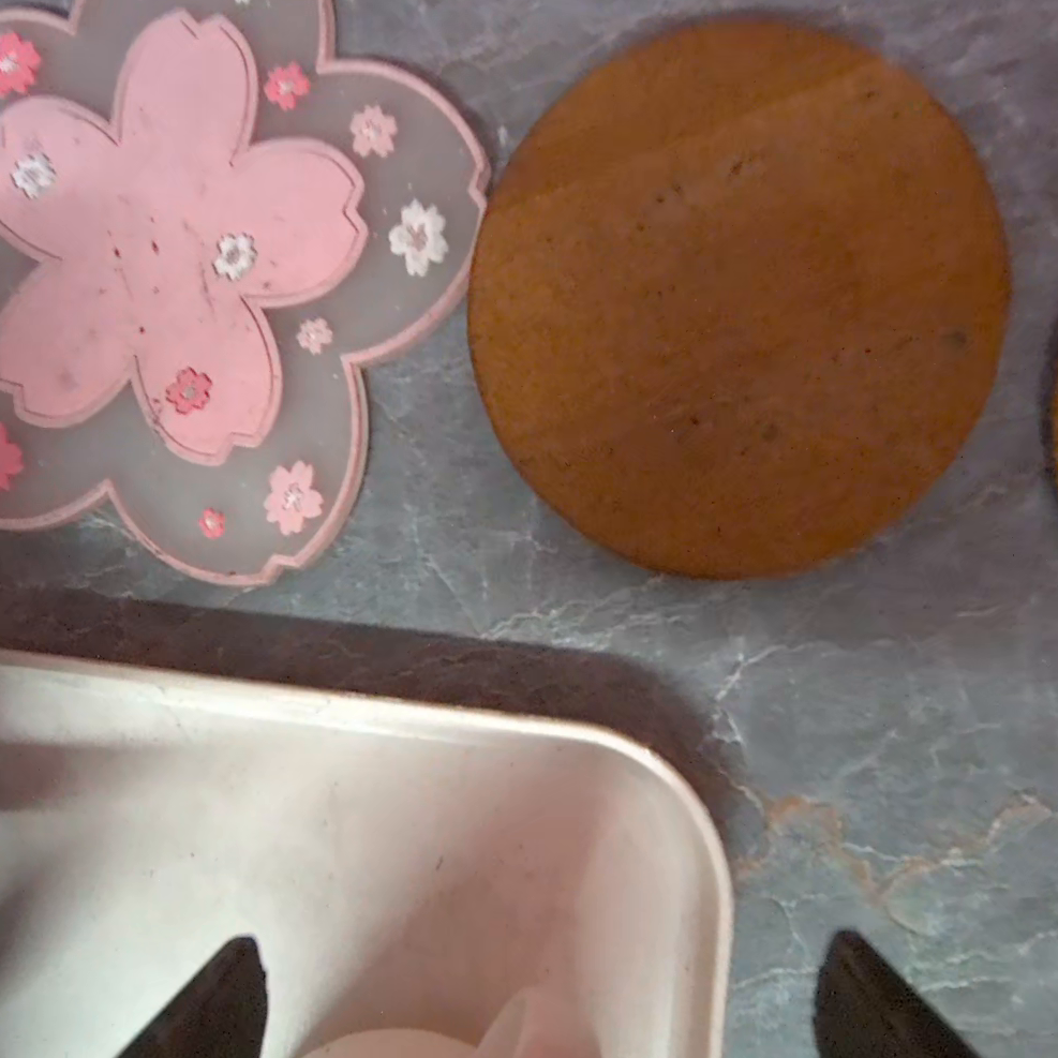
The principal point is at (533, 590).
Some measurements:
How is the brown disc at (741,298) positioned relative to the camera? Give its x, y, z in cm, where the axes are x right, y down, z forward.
4.4, -5.4, 15.1
